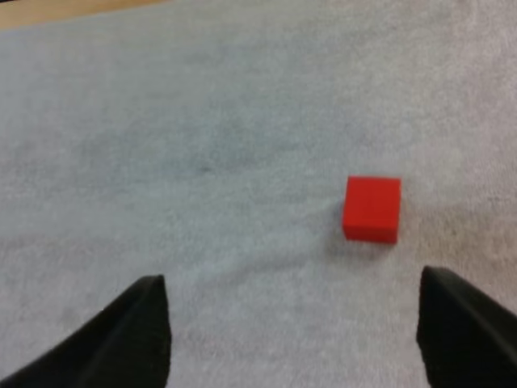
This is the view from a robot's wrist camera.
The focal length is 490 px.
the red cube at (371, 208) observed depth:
361 mm.
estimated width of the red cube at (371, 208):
41 mm.
